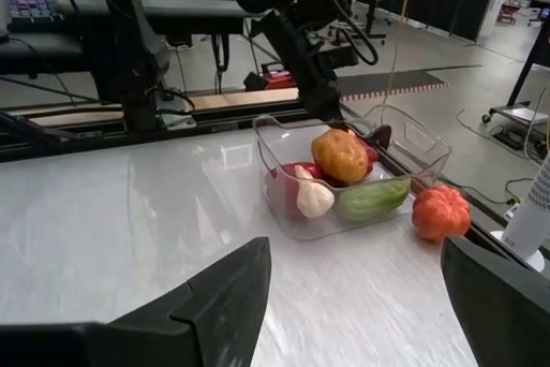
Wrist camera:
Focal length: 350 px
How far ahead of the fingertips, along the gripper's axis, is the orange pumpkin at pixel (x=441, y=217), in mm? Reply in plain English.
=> The axial distance from the jaws to the orange pumpkin at pixel (x=441, y=217) is 332 mm.
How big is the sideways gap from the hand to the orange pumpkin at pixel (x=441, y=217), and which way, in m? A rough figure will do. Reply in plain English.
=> The lateral move that lines the hand up with the orange pumpkin at pixel (x=441, y=217) is 0.15 m to the right.
